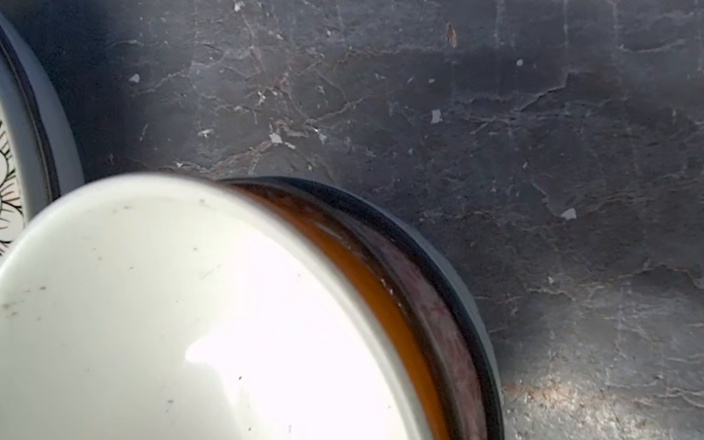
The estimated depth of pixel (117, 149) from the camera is 24.6 cm.
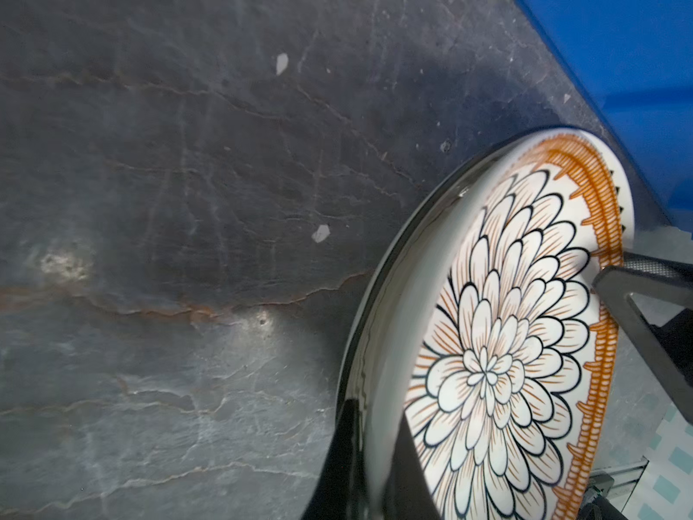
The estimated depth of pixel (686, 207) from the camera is 21.2 cm.
